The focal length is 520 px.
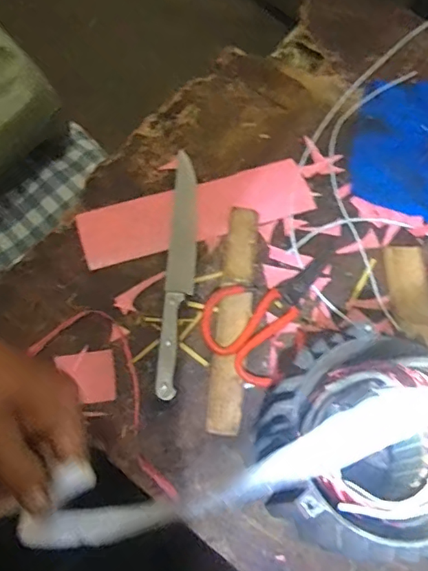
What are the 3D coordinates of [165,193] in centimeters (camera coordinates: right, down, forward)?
(-5.8, -10.9, 60.9)

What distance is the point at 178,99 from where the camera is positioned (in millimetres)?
654

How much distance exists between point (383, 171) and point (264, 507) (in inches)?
16.05

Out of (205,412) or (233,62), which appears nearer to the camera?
(205,412)

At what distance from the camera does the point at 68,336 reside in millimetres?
533

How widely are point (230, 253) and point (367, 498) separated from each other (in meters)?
0.298

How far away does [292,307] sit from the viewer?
1.797ft

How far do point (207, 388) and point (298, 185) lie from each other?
26.9cm

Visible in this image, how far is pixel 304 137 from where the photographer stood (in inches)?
25.37

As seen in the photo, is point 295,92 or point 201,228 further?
point 295,92

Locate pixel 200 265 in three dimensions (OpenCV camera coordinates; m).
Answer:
(-0.015, -0.022, 0.572)

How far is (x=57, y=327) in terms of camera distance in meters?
0.535

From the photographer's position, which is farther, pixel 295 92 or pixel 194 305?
pixel 295 92

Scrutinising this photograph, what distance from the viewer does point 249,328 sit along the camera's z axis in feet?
1.757

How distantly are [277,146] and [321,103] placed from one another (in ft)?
0.297

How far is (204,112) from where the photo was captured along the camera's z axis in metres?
0.654

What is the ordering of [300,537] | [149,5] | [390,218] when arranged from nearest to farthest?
[300,537], [390,218], [149,5]

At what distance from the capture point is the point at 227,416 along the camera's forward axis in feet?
1.650

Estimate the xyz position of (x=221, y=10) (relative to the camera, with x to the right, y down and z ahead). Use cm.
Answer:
(2.5, -93.6, 175.0)

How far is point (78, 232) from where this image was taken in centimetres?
57.4

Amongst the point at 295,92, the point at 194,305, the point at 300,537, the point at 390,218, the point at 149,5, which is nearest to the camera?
the point at 300,537

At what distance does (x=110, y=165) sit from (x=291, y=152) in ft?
0.733

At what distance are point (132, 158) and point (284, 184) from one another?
186 millimetres
